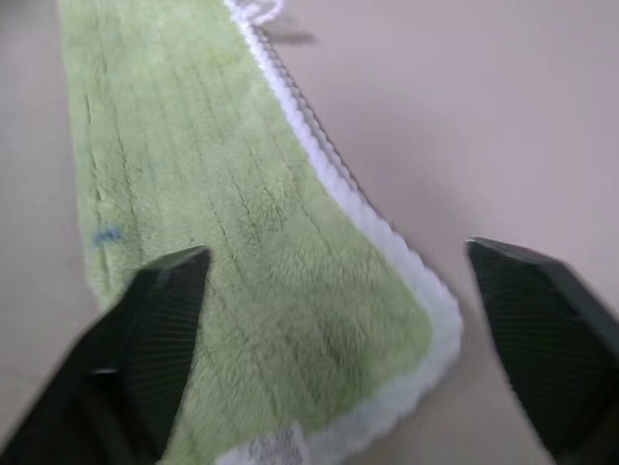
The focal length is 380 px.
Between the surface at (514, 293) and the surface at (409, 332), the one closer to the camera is the surface at (514, 293).
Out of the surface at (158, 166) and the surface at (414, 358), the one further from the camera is the surface at (158, 166).
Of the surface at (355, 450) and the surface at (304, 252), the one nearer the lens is the surface at (355, 450).
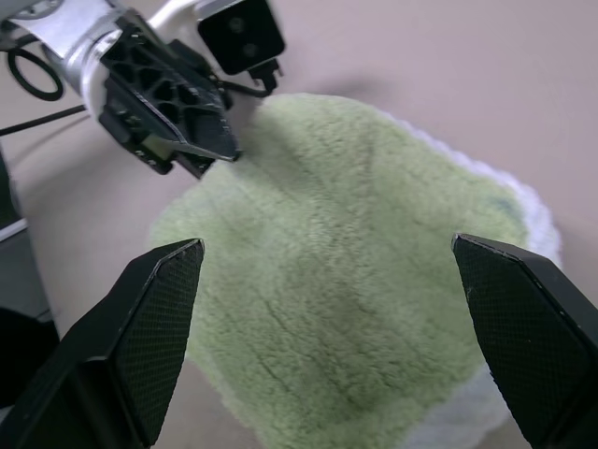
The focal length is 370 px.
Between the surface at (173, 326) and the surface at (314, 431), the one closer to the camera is the surface at (173, 326).
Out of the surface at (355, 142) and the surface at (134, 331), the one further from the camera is the surface at (355, 142).
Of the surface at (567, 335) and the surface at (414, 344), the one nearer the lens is the surface at (567, 335).
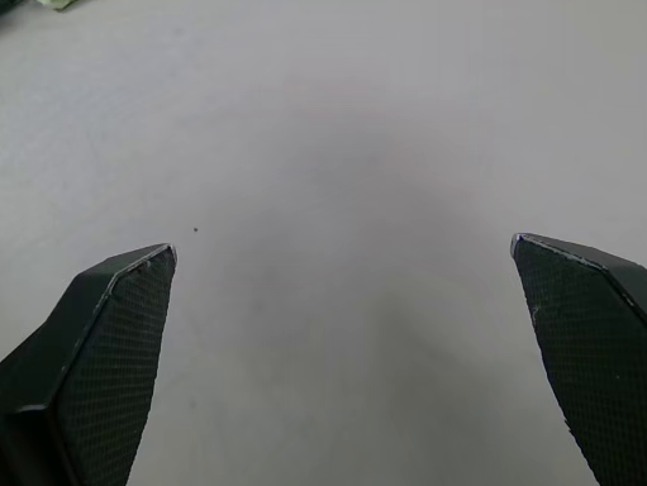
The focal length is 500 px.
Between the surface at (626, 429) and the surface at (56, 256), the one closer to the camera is the surface at (626, 429).
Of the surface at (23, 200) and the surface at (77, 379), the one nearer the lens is the surface at (77, 379).
